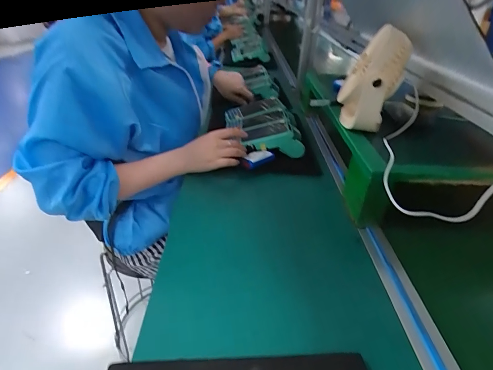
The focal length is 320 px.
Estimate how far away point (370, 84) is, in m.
0.478
